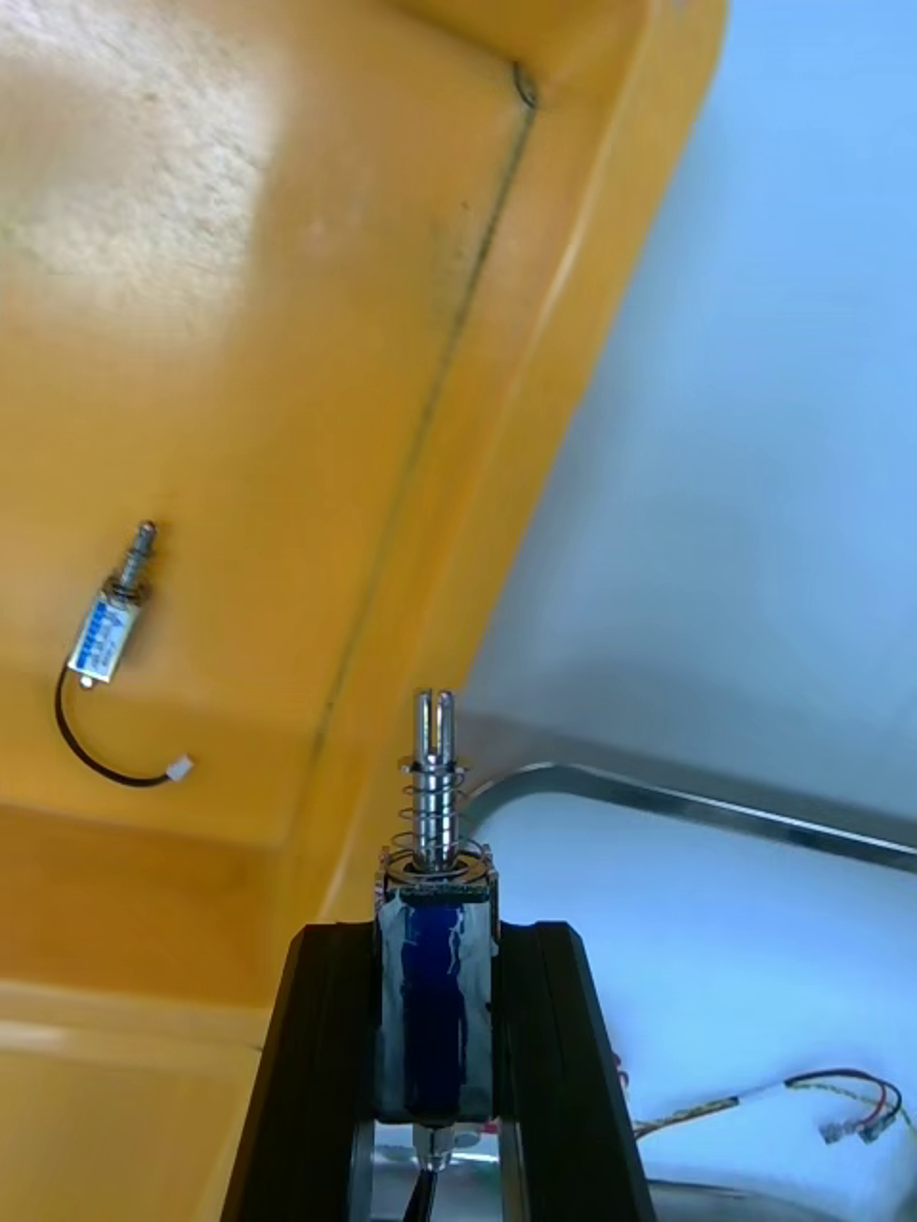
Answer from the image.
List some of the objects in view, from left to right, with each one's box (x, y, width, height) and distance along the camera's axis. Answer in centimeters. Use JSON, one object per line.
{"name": "yellow plastic bin", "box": [0, 0, 724, 1222], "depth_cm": 21.4}
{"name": "wire cable with connector", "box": [53, 663, 140, 126], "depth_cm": 26.2}
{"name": "silver metal tray", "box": [373, 1151, 460, 71], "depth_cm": 35.4}
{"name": "silver metal tray", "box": [464, 762, 453, 111], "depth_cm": 27.5}
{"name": "wire cable with connector", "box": [634, 1067, 279, 77], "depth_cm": 39.1}

